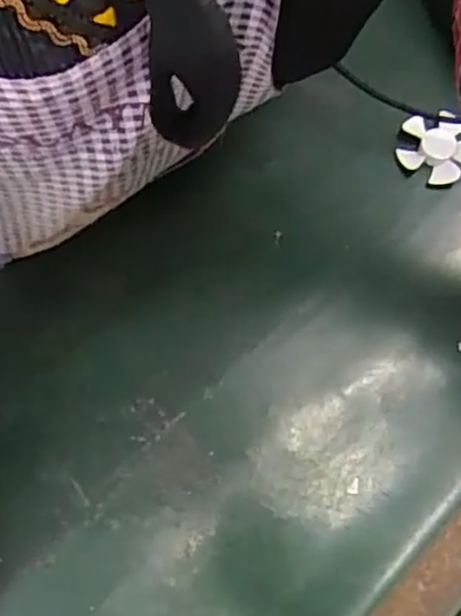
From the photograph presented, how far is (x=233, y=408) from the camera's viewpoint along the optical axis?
1.799ft

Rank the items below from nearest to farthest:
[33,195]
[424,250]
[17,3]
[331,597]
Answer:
[17,3] < [33,195] < [331,597] < [424,250]

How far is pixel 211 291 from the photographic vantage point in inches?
22.90

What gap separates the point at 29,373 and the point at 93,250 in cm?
11.3

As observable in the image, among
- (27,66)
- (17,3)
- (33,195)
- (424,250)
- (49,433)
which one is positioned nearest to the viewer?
(17,3)

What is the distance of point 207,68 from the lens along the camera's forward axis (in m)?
0.259

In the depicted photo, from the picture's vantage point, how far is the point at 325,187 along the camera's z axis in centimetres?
61.3

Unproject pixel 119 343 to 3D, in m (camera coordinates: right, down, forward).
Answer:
(-0.089, 0.029, 0.566)

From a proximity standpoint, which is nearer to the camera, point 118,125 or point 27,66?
point 27,66

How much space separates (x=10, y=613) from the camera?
1.650ft

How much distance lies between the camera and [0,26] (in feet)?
0.806

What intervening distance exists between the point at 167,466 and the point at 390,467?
17.0cm

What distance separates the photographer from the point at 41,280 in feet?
1.905

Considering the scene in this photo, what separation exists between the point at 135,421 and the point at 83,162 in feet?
0.772

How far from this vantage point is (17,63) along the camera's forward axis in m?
0.264

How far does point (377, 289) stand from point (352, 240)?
0.049 m

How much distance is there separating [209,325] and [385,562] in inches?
8.85

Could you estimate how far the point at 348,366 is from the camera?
1.828ft

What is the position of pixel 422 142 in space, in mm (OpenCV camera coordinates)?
(173, -149, 619)

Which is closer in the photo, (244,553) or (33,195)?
(33,195)

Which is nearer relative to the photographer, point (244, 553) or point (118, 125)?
point (118, 125)

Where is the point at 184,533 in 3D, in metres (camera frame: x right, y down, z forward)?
(-0.034, 0.168, 0.520)

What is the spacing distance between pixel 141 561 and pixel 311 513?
0.427ft
